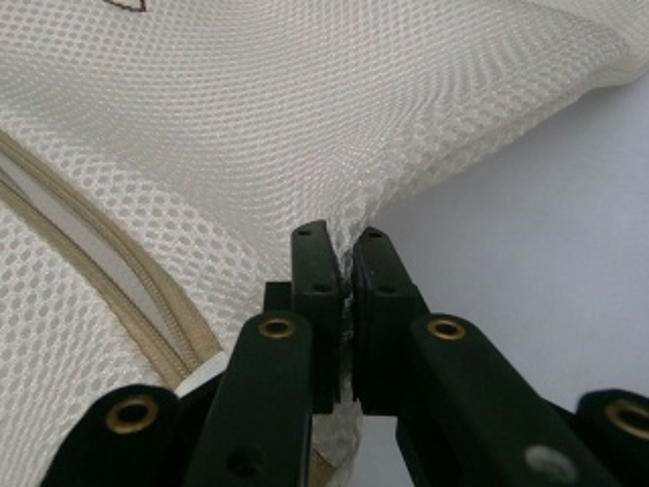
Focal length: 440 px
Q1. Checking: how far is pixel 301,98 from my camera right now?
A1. Depth: 194mm.

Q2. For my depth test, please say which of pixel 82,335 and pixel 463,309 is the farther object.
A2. Pixel 463,309 is further.

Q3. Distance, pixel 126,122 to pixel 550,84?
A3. approx 161mm

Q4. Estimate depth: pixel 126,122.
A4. Roughly 185mm.

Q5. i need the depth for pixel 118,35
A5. Approximately 200mm.

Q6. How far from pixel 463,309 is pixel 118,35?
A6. Estimated: 194mm.

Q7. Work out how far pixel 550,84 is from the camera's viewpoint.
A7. Looks like 138mm.

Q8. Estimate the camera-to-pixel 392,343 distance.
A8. It's 76mm away.

